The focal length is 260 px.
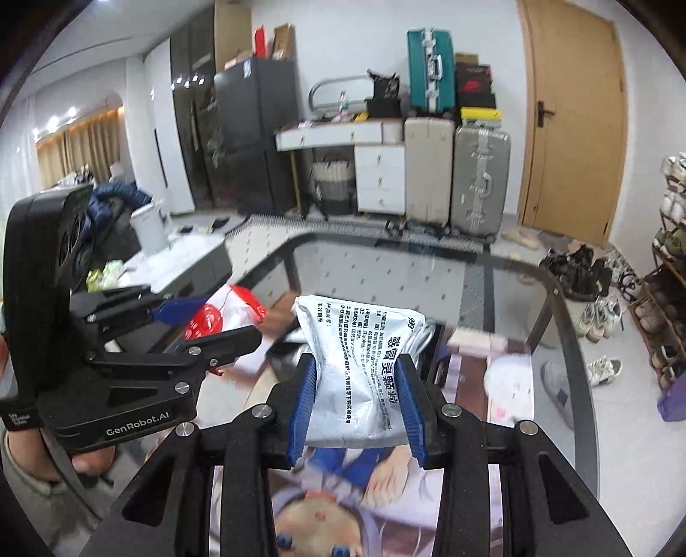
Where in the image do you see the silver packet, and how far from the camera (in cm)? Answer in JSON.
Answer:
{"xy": [365, 369], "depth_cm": 11.7}

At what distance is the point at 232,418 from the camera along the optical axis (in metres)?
0.28

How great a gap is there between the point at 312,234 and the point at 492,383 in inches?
22.73

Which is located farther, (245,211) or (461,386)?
(245,211)

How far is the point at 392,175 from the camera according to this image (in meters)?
1.57

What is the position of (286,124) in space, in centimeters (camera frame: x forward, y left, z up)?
(178.7, 57.4, 141.7)

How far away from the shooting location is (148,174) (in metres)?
2.22

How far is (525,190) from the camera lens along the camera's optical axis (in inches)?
63.84

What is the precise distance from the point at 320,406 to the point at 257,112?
2145mm

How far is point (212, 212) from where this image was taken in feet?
8.05

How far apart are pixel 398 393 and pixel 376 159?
1.71m

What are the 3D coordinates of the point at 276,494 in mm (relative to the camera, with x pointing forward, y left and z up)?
(205, 81, -204)

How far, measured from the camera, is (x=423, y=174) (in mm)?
1482

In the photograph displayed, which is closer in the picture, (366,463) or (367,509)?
(367,509)

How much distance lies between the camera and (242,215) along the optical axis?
88.25 inches

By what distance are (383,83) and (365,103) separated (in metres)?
0.25

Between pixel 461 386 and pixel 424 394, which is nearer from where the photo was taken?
pixel 424 394

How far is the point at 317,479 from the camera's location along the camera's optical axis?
8.73 inches
